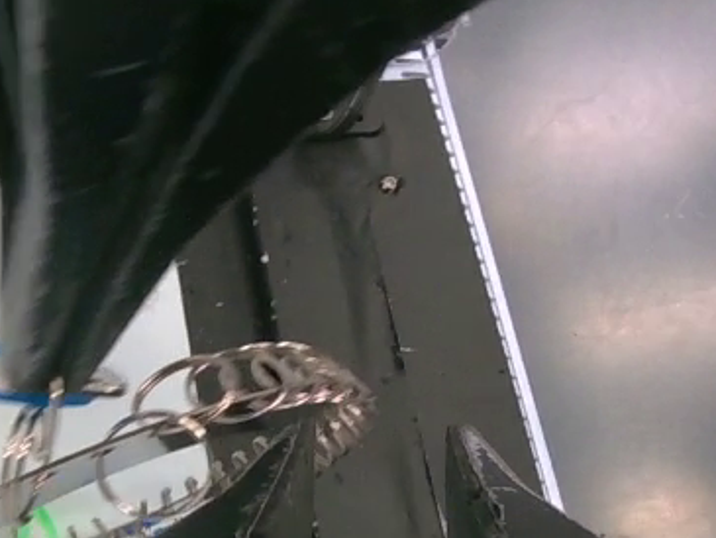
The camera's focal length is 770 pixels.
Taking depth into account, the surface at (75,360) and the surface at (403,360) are 10.8 inches apart.
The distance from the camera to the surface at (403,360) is 15.1 inches.
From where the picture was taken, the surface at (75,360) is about 4.6 inches away.
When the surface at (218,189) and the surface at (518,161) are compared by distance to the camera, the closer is the surface at (218,189).
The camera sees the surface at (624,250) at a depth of 17.8 inches.
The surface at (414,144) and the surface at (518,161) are 2.6 inches apart.
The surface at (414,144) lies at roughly 17.3 inches from the camera.
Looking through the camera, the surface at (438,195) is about 16.9 inches away.
